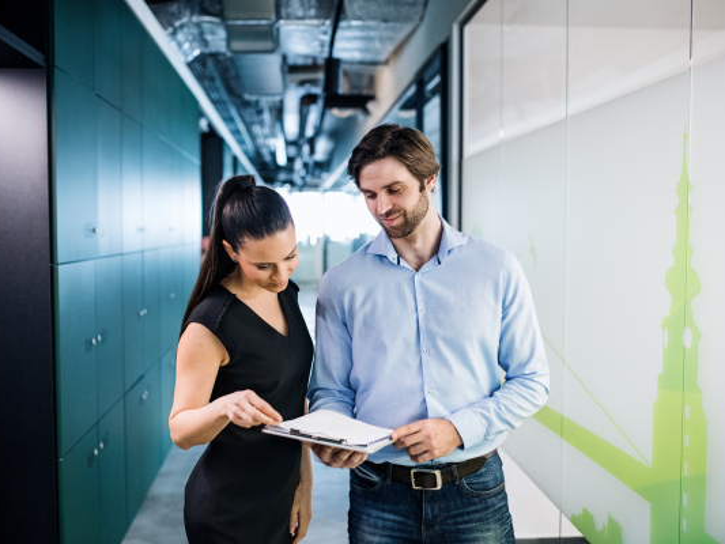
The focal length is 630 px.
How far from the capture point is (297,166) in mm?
17712

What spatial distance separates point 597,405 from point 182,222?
395cm

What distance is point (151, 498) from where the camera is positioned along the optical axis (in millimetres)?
3751

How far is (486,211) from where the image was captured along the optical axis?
143 inches

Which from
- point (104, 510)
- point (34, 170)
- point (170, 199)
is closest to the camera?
point (34, 170)

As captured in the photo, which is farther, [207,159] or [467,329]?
[207,159]

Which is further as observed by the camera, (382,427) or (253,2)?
(253,2)

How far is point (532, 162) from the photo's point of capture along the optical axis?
113 inches

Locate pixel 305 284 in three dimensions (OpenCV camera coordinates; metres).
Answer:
(-1.63, 0.37, 17.83)

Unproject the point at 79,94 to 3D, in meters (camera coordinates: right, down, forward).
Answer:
(-1.17, -0.74, 2.57)

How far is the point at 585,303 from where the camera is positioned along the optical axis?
2.29m

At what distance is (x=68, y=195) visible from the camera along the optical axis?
2.43 meters

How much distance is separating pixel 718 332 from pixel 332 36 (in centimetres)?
463

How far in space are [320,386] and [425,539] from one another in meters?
0.44

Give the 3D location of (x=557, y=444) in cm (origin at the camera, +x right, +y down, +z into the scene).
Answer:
(79, 70, 257)

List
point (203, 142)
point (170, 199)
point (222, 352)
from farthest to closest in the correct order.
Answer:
point (203, 142), point (170, 199), point (222, 352)

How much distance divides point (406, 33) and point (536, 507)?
4.46m

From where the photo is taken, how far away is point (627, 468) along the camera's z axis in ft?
6.52

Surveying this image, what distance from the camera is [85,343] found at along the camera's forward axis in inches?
104

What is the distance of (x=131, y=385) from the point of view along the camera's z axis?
11.4ft

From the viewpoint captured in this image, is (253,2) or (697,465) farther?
(253,2)

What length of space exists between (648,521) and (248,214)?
58.4 inches

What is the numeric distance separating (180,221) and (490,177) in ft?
8.89
